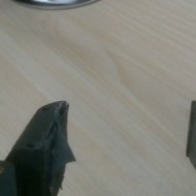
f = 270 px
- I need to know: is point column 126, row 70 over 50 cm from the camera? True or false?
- false
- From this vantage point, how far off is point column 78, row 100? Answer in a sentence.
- Point column 78, row 100 sits 22.6 cm from the camera.
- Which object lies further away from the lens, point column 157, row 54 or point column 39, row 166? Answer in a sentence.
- Depth comparison of point column 157, row 54 and point column 39, row 166: the farther is point column 157, row 54.
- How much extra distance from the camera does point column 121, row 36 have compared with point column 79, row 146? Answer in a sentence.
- The front-to-back separation from point column 79, row 146 back to point column 121, row 36 is 6.5 cm.
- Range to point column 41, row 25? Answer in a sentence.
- Seen from the camera, point column 41, row 25 lies at a depth of 28.5 cm.
